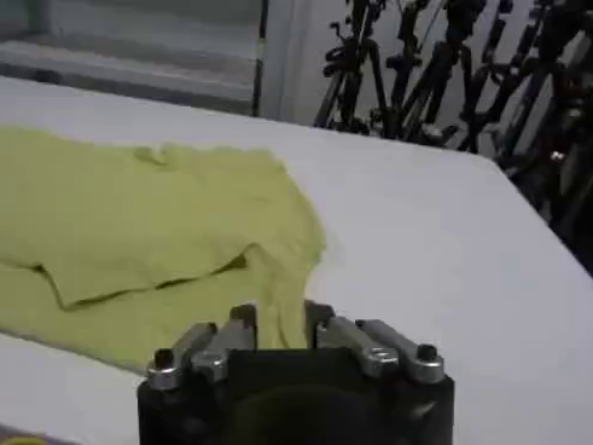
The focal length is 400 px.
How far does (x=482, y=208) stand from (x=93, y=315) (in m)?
0.465

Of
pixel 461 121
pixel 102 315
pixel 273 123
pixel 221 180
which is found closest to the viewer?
pixel 102 315

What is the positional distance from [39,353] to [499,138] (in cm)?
144.6

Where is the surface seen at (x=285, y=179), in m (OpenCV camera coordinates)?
(-0.014, -0.053, 0.502)

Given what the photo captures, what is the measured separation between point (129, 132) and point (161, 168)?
0.444 feet

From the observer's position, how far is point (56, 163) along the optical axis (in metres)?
0.464

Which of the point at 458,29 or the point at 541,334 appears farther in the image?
the point at 458,29

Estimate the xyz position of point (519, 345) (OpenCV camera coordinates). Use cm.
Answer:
(17.4, 9.6, 32.0)

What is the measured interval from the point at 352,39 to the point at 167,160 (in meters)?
0.853

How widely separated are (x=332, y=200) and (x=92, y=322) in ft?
0.990

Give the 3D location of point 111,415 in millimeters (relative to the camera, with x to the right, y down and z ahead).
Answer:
(-105, 109, 218)

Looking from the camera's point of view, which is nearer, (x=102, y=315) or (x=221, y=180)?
(x=102, y=315)

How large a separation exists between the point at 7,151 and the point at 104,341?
35.4 centimetres

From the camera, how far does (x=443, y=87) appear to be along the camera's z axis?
1234 mm

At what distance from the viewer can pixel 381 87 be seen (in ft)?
4.060

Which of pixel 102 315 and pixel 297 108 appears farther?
pixel 297 108

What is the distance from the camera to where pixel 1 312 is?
0.266 m

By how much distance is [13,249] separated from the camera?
323mm

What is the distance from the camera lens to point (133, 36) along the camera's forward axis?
1.446 meters

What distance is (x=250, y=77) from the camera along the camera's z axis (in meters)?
1.208

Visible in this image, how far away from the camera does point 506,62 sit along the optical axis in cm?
135.2

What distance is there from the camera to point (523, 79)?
124.1cm

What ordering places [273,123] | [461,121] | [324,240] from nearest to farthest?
1. [324,240]
2. [273,123]
3. [461,121]
